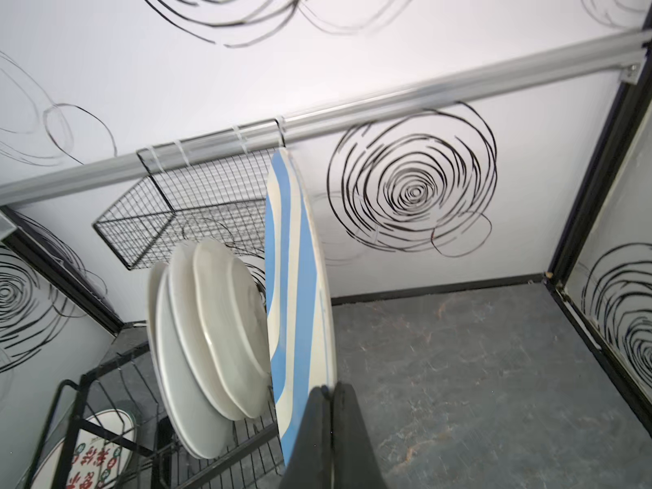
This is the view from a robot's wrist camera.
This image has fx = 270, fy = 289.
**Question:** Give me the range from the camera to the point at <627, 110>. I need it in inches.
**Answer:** 15.7 in

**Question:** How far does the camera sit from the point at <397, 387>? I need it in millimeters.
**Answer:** 514 mm

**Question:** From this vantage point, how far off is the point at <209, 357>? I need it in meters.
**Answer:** 0.244 m

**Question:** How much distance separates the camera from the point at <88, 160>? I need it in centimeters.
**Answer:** 54.7 cm

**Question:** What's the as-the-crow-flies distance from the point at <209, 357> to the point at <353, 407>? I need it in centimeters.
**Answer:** 20.3 cm

